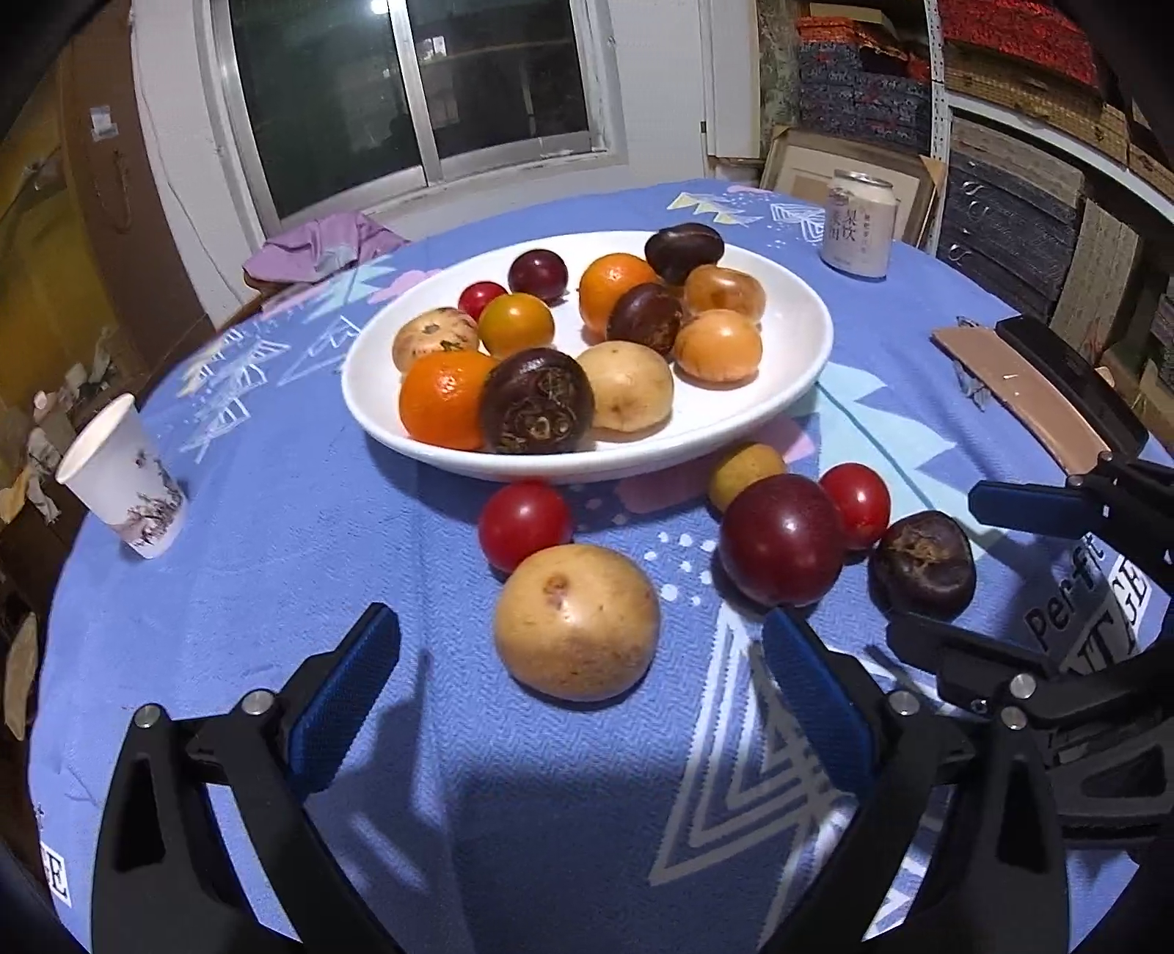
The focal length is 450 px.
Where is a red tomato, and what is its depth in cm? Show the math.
Pixel: (524, 522)
Edge pixels: (480, 545), (564, 500)
Span in the image = sqrt((564 - 480)^2 + (545 - 500)^2) = 95 px
Real span ≈ 3.0 cm
Depth = focal length * real span / span in the image = 450 * 3.0 / 95 = 14.2 cm
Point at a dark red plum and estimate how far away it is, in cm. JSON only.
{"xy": [781, 538], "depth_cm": 11.5}
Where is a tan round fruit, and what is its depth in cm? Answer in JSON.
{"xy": [576, 620], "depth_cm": 10.4}
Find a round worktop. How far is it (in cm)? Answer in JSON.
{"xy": [257, 602], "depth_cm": 15.6}
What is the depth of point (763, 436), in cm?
18.7
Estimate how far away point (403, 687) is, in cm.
12.9
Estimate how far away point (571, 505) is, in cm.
17.3
